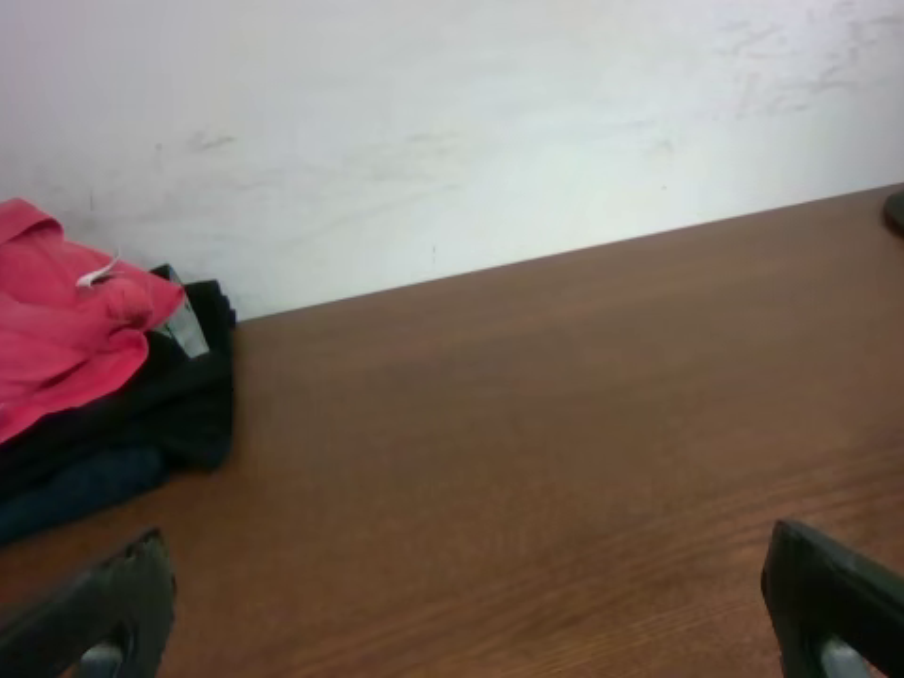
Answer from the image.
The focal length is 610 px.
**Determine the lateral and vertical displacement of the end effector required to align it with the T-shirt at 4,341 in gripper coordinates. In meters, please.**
0.283 meters to the left, 0.090 meters down

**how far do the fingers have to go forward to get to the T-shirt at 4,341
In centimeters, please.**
~25.6 centimeters

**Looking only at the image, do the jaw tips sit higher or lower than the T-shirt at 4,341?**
lower

